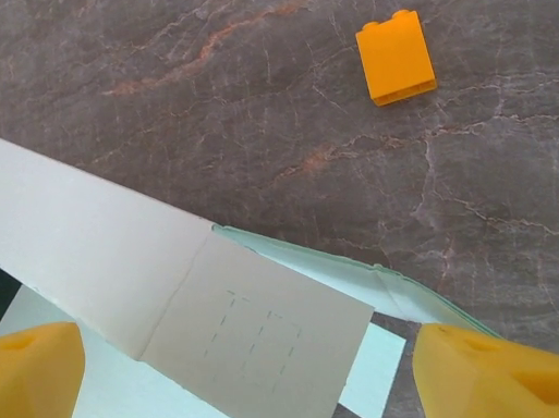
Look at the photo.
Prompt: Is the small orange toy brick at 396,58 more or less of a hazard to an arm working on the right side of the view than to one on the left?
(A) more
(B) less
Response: A

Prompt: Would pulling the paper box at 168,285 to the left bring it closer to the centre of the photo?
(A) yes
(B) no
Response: B

